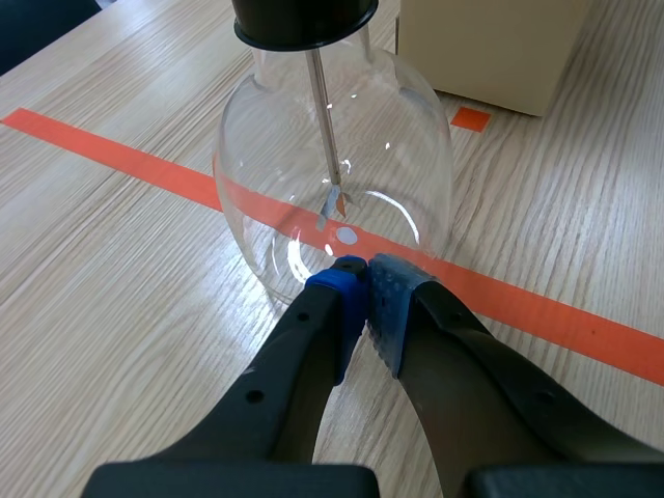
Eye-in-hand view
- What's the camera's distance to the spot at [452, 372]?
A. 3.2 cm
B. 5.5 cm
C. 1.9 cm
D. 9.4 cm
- D
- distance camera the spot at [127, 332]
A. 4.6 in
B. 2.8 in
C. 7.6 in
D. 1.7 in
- C
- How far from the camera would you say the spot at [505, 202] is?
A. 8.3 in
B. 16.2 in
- A
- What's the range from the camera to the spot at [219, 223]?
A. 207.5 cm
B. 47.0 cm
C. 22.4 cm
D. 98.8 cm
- C
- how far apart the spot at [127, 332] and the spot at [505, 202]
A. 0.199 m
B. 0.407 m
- A
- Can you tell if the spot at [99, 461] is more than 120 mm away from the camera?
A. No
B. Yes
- B
